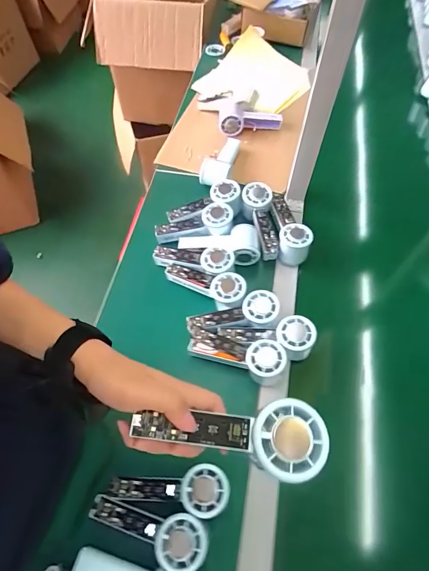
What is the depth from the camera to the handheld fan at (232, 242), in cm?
64.9
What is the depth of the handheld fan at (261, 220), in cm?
68.3
